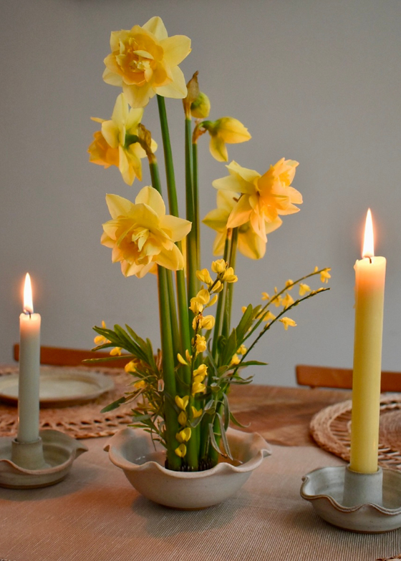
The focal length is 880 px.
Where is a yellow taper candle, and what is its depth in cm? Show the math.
Location: (366, 355)
Opposite edges: (364, 471), (369, 209)
Size in the image = √((369 − 364)² + (471 − 209)²) = 262 px
True size ≈ 21.4 cm
Distance = focal length × true size / size in the image = 880 × 21.4 / 262 = 71.9 cm
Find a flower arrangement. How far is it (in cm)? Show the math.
Location: (174, 250)
Opposite edges: (156, 17), (206, 468)
Size in the image = √((206 − 156)² + (468 − 17)²) = 454 px
True size ≈ 39.6 cm
Distance = focal length × true size / size in the image = 880 × 39.6 / 454 = 76.8 cm
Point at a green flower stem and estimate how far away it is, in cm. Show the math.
Location: (174, 211)
Opposite edges: (159, 95), (189, 383)
Size in the image = √((189 − 159)² + (383 − 95)²) = 290 px
True size ≈ 25.3 cm
Distance = focal length × true size / size in the image = 880 × 25.3 / 290 = 76.8 cm
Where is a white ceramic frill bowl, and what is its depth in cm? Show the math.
Location: (184, 482)
Opposite edges: (111, 461), (257, 466)
Size in the image = √((257 − 111)² + (466 − 461)²) = 146 px
True size ≈ 12.3 cm
Distance = focal length × true size / size in the image = 880 × 12.3 / 146 = 74.1 cm
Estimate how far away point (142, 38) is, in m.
0.731
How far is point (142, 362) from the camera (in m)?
0.789
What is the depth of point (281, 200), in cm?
75.2
